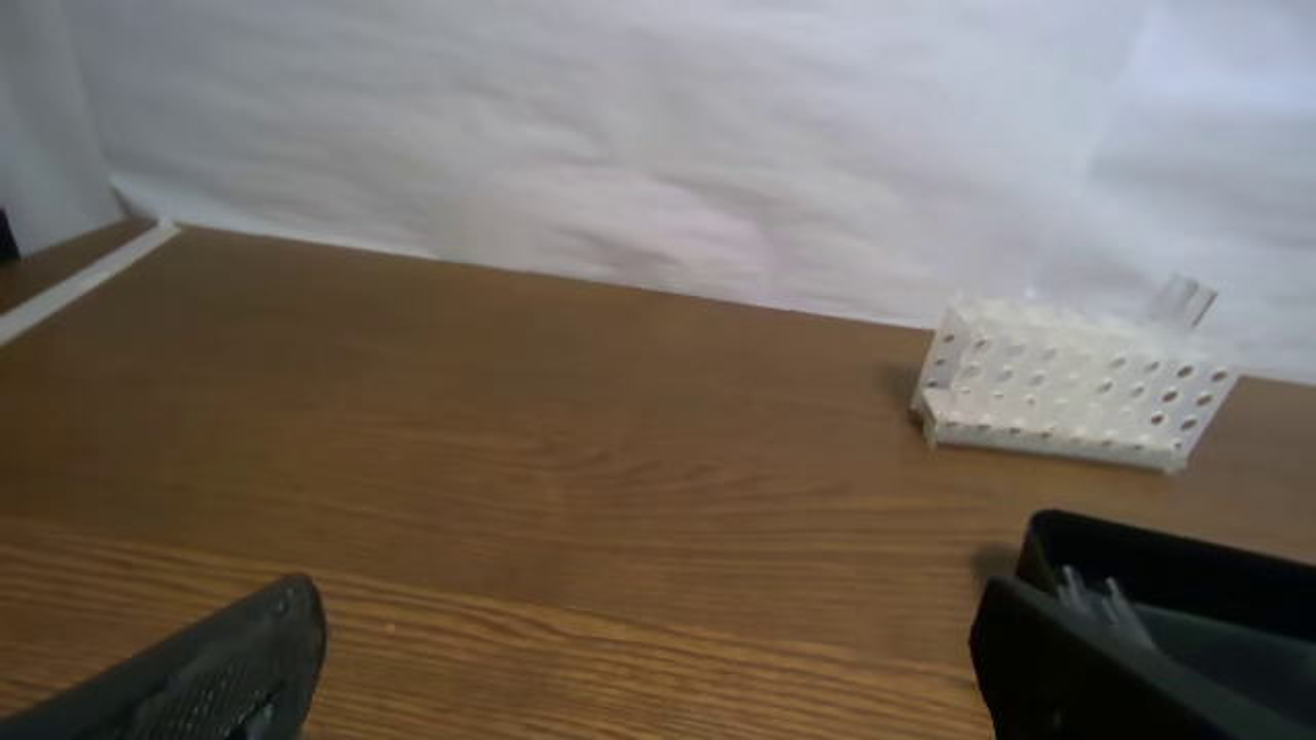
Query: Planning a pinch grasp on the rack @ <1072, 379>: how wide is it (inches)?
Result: roughly 3.8 inches
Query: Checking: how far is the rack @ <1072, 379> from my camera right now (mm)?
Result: That's 435 millimeters.
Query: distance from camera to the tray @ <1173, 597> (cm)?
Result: It's about 33.7 centimeters away.
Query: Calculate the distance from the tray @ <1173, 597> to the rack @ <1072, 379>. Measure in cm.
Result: approx 14.8 centimeters
